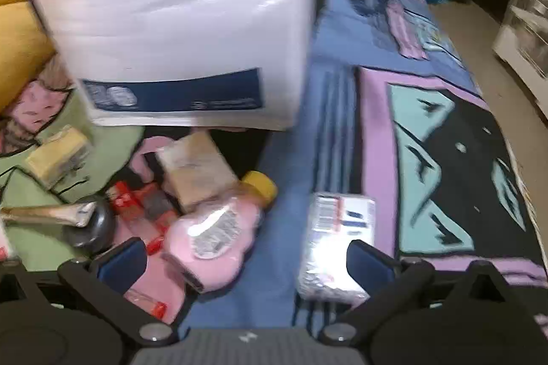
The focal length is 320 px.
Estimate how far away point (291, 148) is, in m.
0.314
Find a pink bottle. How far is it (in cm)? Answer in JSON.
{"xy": [208, 242], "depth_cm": 24.2}
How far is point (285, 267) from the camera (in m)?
0.246
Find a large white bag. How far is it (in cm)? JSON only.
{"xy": [175, 7], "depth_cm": 21.4}
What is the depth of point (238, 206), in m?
0.261
